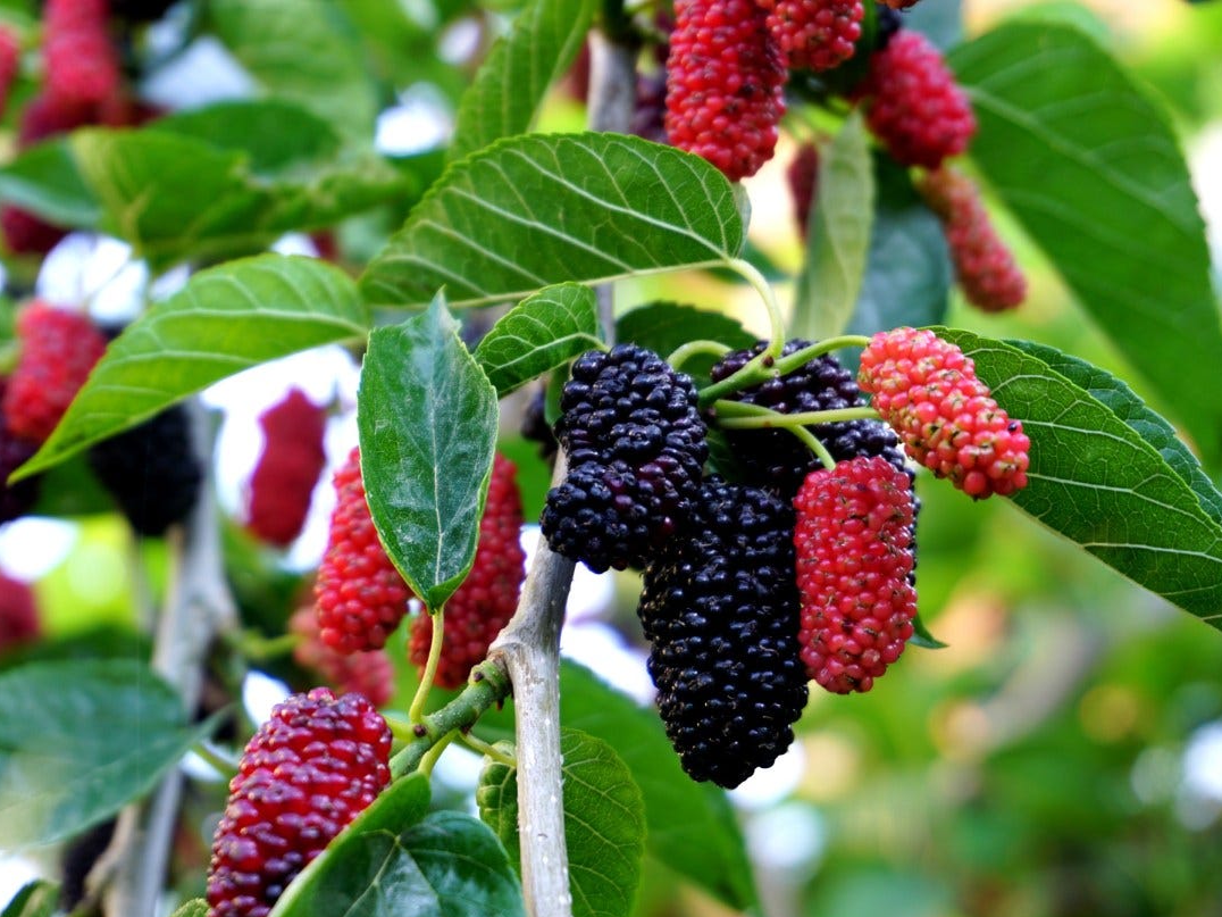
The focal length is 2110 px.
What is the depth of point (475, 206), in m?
0.208
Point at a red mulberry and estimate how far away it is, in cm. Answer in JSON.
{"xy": [290, 803], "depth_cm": 17.5}
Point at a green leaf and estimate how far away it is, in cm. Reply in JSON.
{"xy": [1107, 207], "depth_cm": 27.1}
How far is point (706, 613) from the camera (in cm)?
18.9
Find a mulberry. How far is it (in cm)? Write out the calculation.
Location: (727, 633)
Opposite edges: (725, 785), (727, 483)
Span in pixels = sqrt((727 - 725)**2 + (785 - 483)**2) = 302 px
Actual span ~ 2.7 cm
Depth = focal length * actual span / span in pixels = 2110 * 2.7 / 302 = 18.9 cm
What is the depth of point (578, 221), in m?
0.205
